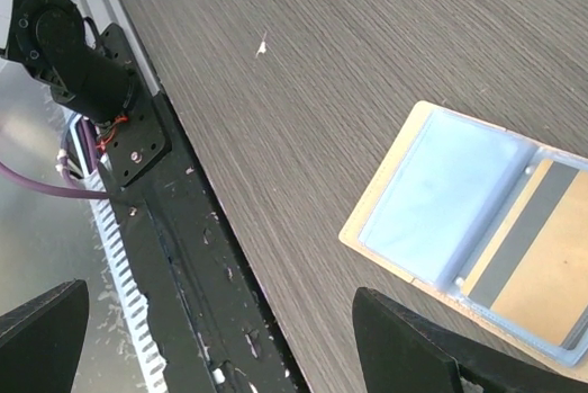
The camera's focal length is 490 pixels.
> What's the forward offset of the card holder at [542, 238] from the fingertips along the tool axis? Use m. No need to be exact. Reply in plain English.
Only counting the approach direction, the card holder at [542, 238] is forward of the fingertip plane by 0.08 meters.
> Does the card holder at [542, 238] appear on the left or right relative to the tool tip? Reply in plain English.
The side of the gripper that the card holder at [542, 238] is on is the right.
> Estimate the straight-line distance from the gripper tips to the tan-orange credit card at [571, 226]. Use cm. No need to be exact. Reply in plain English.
The gap between the jaw tips and the tan-orange credit card at [571, 226] is about 21 centimeters.
